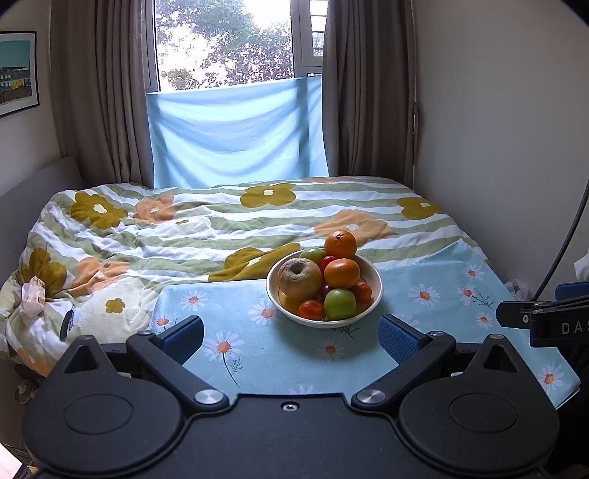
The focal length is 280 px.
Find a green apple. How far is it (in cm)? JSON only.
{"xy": [338, 305], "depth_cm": 40.0}
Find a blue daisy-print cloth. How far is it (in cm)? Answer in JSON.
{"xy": [252, 350], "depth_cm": 39.5}
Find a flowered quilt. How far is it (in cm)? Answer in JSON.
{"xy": [105, 248], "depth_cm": 97.5}
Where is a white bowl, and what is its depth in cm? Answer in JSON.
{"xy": [371, 275], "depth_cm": 48.7}
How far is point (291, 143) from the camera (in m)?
1.65
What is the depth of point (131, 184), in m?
1.46
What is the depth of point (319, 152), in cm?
168.0
